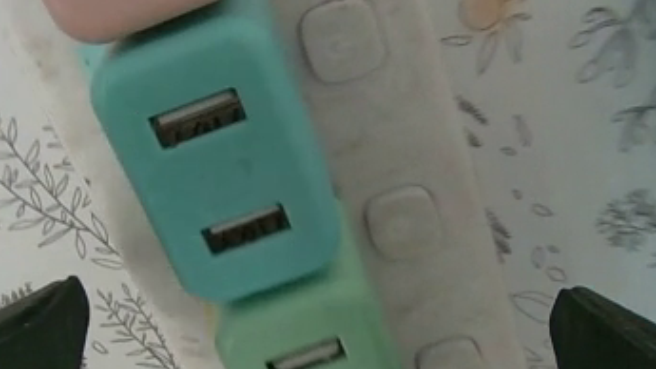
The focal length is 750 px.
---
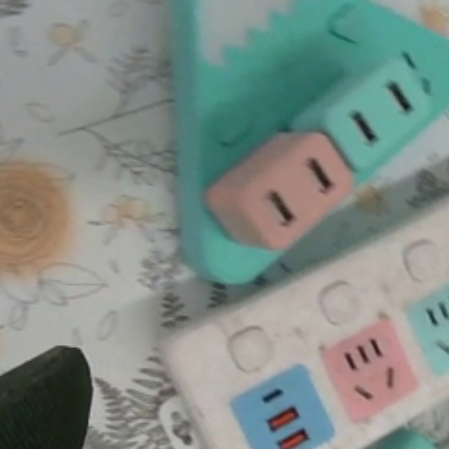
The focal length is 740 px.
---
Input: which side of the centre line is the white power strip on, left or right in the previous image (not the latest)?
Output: Right
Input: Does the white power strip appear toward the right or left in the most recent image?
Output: Right
